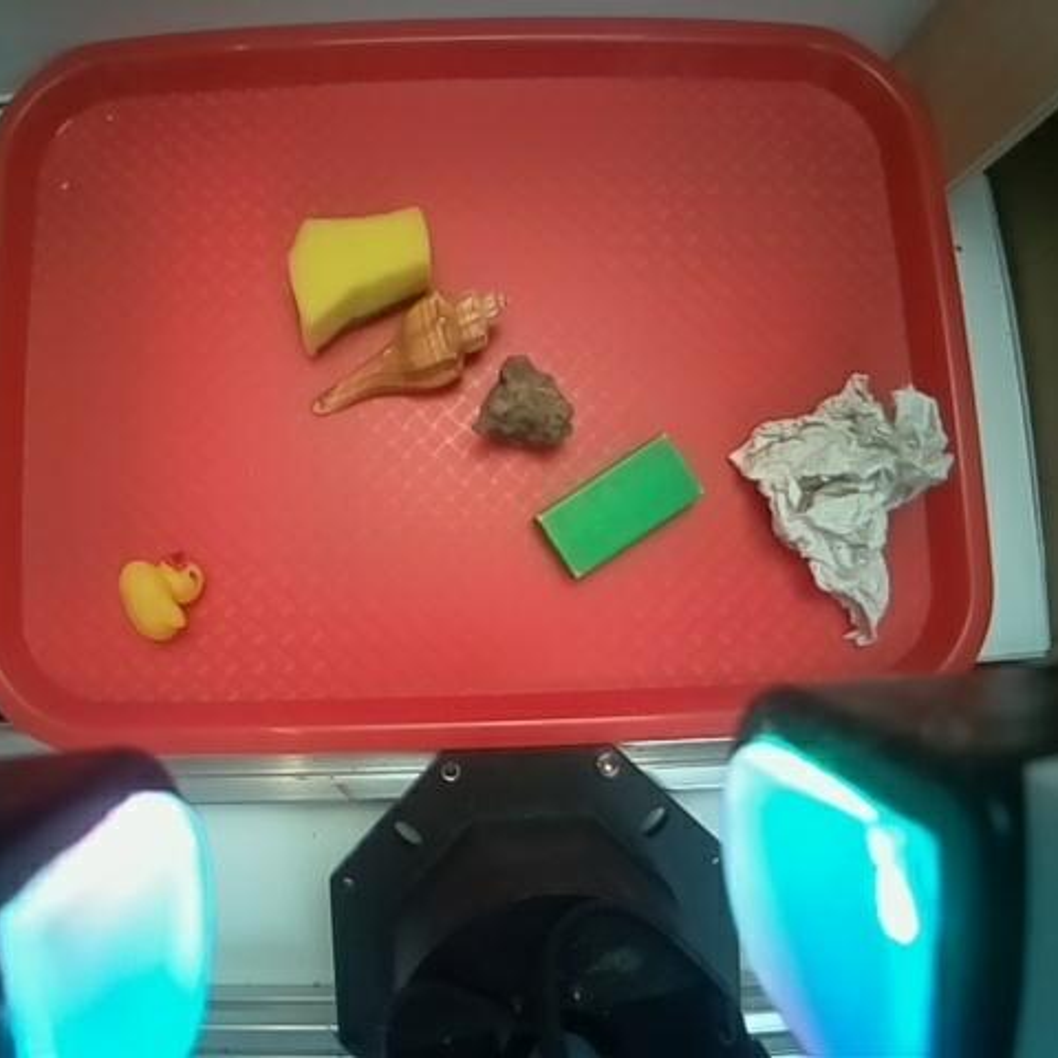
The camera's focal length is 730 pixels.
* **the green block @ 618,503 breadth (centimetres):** 3.1
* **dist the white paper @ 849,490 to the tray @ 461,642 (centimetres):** 15.9
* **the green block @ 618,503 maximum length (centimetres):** 6.2
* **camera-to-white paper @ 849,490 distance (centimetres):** 27.1
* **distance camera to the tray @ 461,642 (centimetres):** 28.8
